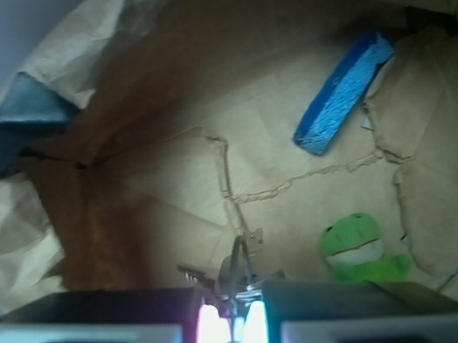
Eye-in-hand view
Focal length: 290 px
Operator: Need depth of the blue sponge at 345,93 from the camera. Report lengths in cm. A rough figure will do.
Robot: 16 cm
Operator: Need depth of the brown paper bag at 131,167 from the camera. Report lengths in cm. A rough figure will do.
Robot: 20 cm
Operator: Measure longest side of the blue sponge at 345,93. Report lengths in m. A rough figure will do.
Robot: 0.08 m
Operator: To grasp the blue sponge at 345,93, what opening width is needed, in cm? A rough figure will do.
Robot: 2 cm
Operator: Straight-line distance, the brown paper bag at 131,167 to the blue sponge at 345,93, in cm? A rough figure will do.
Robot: 14 cm
